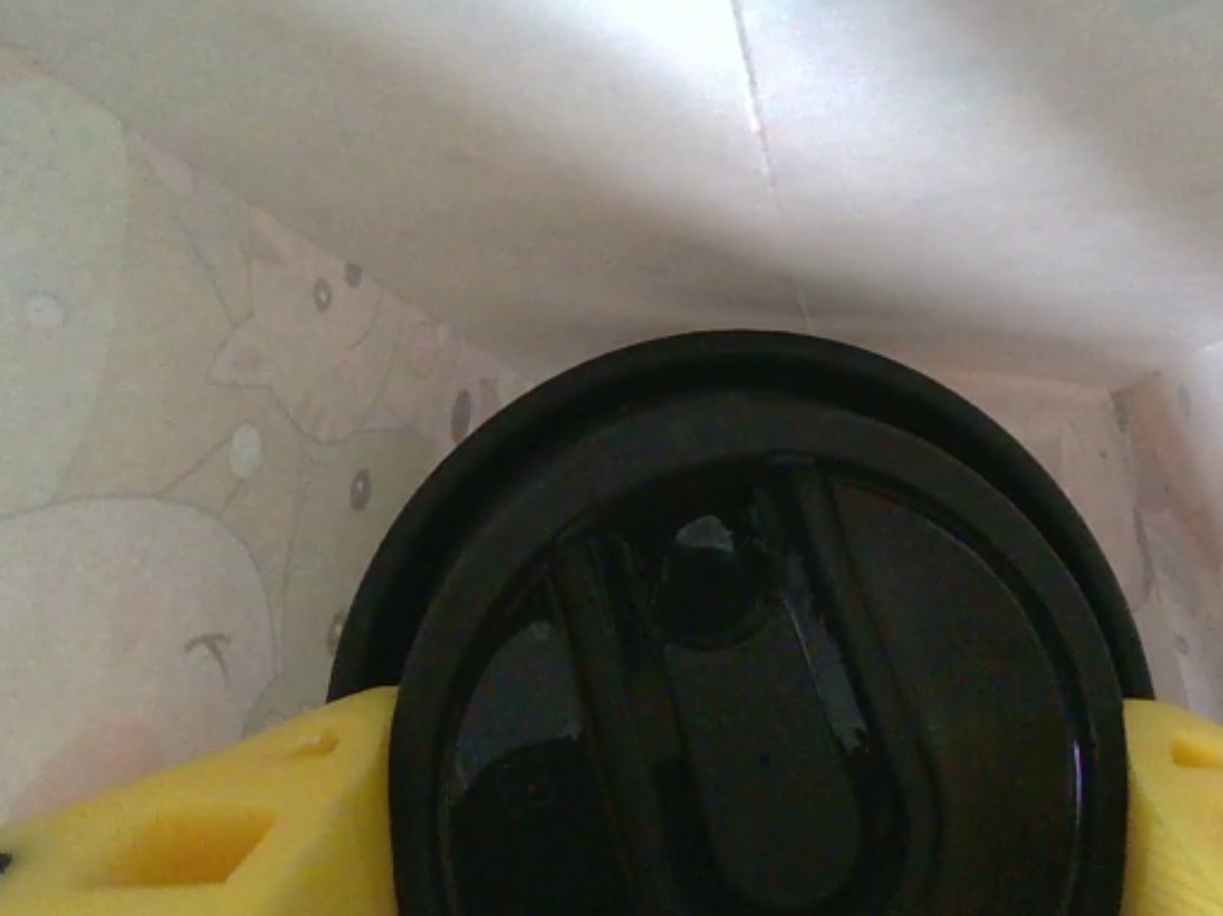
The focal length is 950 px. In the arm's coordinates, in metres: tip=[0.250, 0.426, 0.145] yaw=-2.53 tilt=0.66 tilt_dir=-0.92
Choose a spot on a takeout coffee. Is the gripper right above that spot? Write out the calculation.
Takeout coffee: pixel (749, 605)
Spot straight below the gripper: (757, 755)
Gap right in the image ~ 0.000 m
Gap up in the image ~ 0.015 m
Image right, in the arm's axes = (cos(yaw), sin(yaw)) = (cos(-2.53), sin(-2.53)) = (-0.819, -0.574)
Image up, in the arm's axes = (-sin(yaw), cos(yaw)) = (0.574, -0.819)
Move = gap right * image right + gap up * image up = 0.000 * (-0.819, -0.574) + 0.015 * (0.574, -0.819) = (0.009, -0.012) m
Goal = tip + move = (0.250, 0.426) + (0.009, -0.012) = (0.259, 0.414) m
Distance to move = sqrt(0.009**2 + (-0.012)**2) = 0.015 m
Lined up (within 0.02 m)? 0.015 < 0.02, so yes
